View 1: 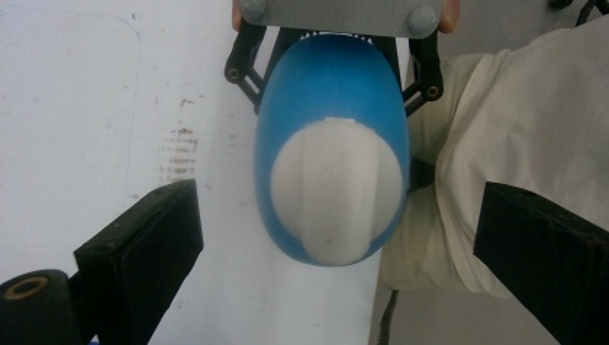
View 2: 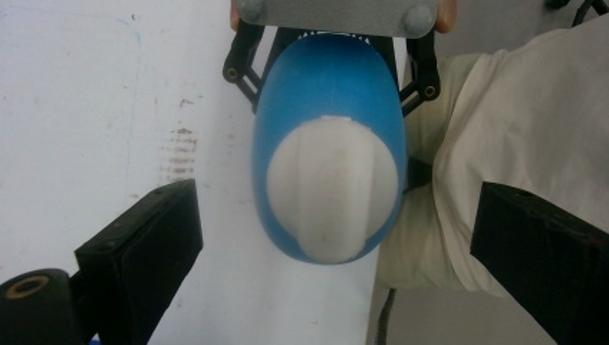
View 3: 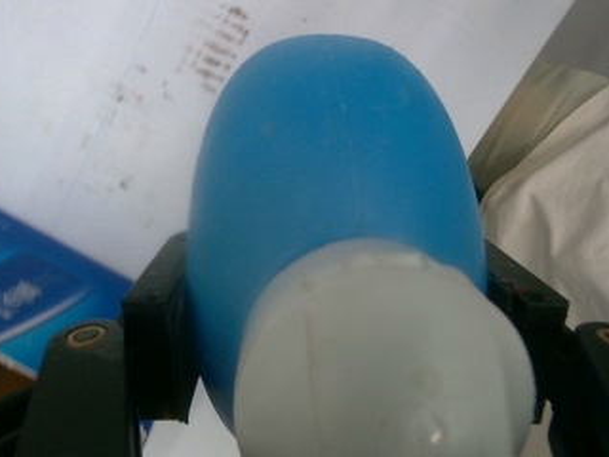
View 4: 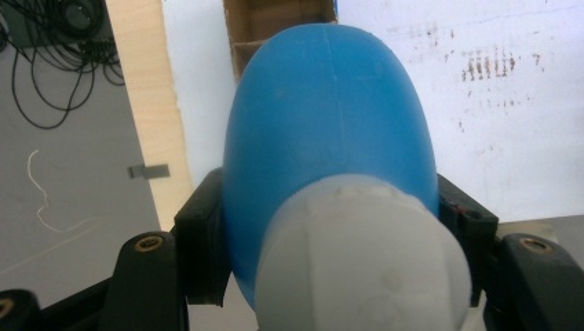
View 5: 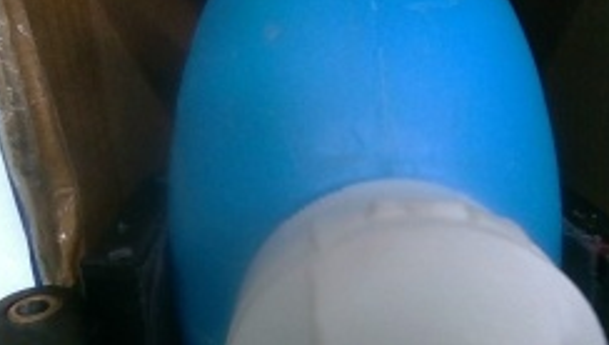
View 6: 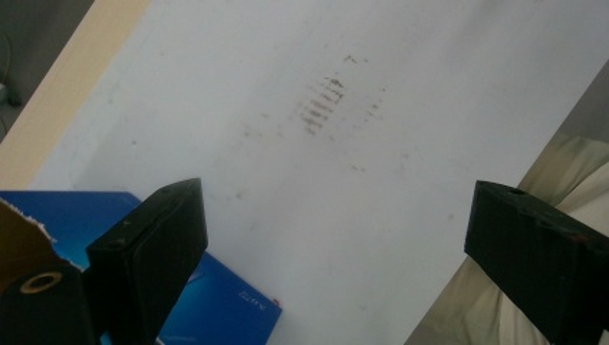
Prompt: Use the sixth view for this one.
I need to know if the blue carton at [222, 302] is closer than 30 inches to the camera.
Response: yes

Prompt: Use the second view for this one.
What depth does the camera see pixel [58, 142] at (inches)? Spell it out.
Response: fourteen inches

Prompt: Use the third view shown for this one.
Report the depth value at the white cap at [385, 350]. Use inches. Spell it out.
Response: two inches

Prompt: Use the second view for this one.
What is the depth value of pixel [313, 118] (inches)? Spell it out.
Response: three inches

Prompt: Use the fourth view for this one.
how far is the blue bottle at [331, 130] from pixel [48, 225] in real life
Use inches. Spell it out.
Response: sixty-two inches

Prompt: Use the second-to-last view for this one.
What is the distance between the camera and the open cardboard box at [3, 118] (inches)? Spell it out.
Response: two inches

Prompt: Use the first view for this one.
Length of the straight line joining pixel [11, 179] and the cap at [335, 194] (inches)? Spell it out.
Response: eighteen inches

